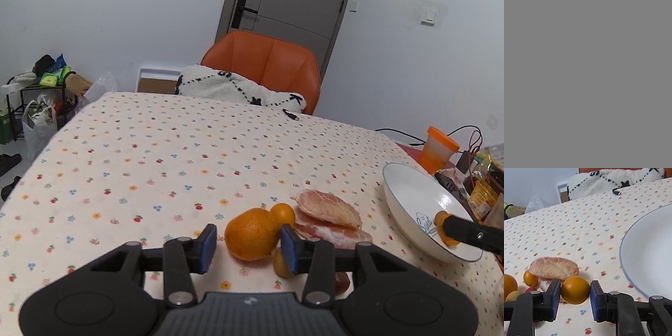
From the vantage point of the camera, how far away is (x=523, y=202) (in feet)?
6.23

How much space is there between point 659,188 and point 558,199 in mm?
1511

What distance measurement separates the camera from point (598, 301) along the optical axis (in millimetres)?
103

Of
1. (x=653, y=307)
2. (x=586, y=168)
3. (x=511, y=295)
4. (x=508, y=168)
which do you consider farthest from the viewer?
(x=508, y=168)

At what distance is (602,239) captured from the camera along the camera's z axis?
0.33m

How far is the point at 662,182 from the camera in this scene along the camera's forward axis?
47.3cm

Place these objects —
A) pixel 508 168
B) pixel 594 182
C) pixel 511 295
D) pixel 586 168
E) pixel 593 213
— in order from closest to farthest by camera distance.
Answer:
pixel 511 295
pixel 593 213
pixel 594 182
pixel 586 168
pixel 508 168

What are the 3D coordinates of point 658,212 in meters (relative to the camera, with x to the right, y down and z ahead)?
(0.104, -0.056, 0.272)

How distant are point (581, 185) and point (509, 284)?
0.73 metres

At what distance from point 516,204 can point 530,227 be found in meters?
1.61

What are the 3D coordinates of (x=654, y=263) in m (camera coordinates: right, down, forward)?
(0.082, 0.015, 0.235)

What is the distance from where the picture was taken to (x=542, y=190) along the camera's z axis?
5.943 feet

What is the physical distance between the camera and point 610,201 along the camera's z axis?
466 mm

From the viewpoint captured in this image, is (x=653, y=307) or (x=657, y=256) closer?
(x=653, y=307)

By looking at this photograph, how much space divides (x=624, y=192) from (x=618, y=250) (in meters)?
0.25

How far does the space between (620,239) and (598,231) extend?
5.8cm

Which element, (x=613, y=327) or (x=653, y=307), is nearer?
(x=653, y=307)

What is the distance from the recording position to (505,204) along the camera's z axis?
1802 millimetres

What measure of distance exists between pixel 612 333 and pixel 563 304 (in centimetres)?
7.6

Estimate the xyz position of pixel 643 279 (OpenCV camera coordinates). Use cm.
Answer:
(5.8, 2.9, 20.0)

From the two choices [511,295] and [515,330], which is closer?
[515,330]

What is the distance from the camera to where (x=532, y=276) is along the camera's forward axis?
0.27 m

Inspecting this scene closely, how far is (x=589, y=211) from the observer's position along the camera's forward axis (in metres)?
0.45
